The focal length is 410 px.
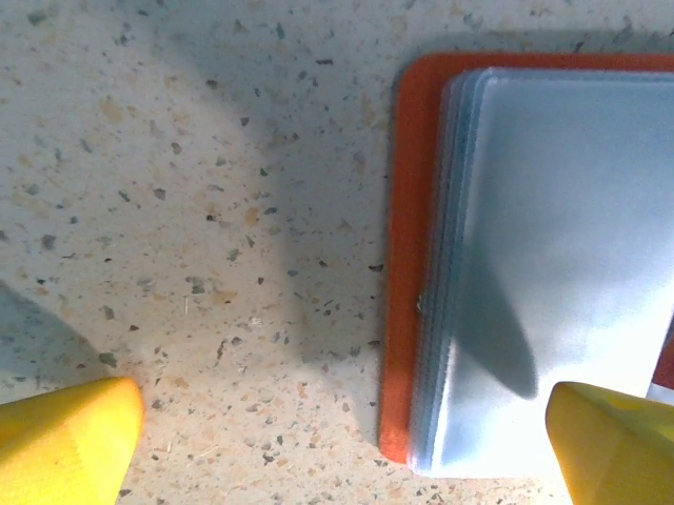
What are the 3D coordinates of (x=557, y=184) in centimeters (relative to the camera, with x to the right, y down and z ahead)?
(4.2, -1.3, 7.8)

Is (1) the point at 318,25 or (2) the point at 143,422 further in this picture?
(2) the point at 143,422

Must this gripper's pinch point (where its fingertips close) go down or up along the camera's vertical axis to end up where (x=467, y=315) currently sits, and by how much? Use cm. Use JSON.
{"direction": "up", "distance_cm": 2.1}

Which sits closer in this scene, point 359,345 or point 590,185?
point 590,185

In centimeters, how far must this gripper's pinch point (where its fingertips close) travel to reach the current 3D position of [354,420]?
1.8

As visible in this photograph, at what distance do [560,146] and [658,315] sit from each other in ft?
0.154

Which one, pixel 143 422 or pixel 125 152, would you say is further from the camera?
pixel 143 422

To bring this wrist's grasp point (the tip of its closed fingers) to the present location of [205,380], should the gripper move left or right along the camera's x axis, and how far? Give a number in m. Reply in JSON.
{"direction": "left", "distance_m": 0.032}

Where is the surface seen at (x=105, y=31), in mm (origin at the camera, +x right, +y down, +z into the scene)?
(-40, -38, 71)

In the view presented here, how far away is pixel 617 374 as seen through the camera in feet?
0.315

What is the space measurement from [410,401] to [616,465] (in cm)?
4.6

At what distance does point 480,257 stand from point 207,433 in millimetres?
79

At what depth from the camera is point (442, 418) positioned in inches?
3.90

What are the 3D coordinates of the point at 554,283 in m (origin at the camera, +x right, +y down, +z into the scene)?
(0.046, 0.007, 0.086)

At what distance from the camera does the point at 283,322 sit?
0.095 metres

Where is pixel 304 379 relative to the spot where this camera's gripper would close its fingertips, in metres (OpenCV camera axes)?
(-0.009, -0.003, 0.008)

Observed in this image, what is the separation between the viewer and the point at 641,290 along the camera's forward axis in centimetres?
8.8

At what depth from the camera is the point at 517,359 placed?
0.305ft

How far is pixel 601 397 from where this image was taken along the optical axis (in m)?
0.080

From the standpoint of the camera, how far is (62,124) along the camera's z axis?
0.244ft

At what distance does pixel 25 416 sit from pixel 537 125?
0.346 ft

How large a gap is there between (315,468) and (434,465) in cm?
3.2

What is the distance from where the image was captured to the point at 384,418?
107mm

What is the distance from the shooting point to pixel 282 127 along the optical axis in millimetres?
80
